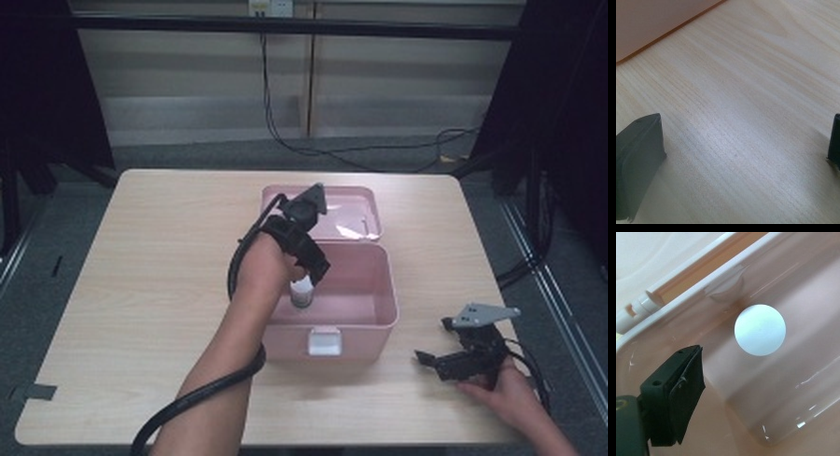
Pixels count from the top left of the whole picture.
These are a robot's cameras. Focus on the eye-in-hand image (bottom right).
> Looking at the picture, what's the actual width of the white round-capped bottle seen at (x=760, y=329)? Answer in a sentence.
It measures about 1.6 inches.
